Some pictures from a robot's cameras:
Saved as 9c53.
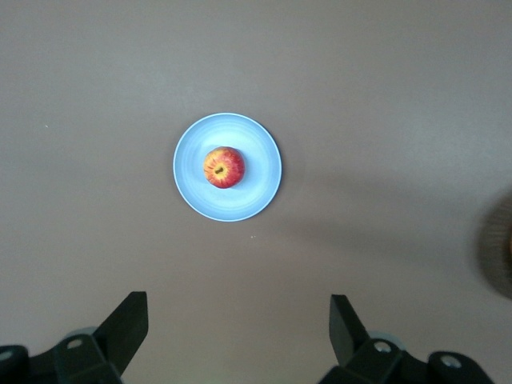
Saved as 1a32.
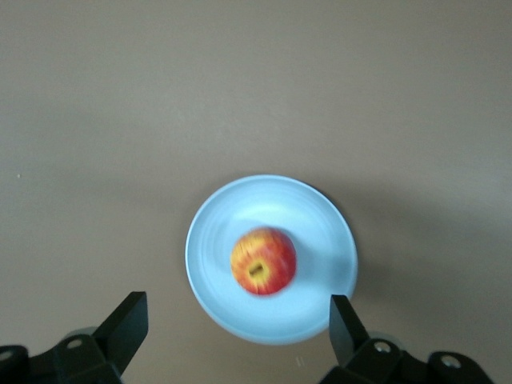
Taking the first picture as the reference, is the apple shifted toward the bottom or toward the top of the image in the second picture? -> toward the bottom
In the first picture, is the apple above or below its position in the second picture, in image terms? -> above
